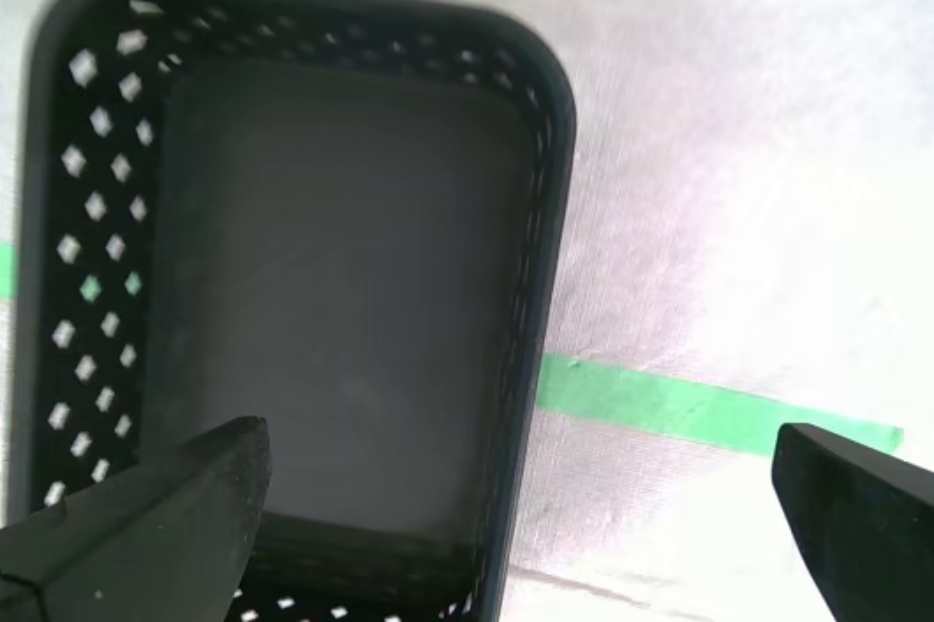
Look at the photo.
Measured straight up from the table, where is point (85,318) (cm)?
3.6

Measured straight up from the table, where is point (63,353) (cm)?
4.5

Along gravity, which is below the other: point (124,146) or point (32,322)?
point (124,146)

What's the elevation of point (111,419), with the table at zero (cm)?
2.0

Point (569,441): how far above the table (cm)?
0.0

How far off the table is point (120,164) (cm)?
2.4

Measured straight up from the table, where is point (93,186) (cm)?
3.6

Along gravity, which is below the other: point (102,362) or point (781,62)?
point (781,62)

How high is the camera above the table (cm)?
22.6

